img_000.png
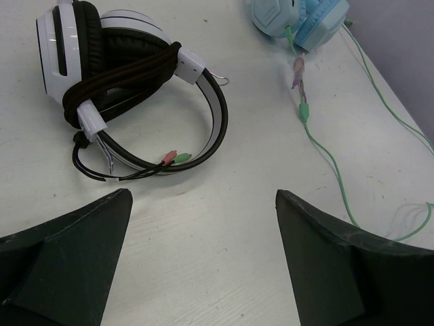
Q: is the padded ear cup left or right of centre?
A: left
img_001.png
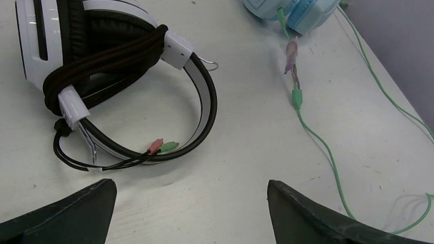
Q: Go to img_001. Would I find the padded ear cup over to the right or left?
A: left
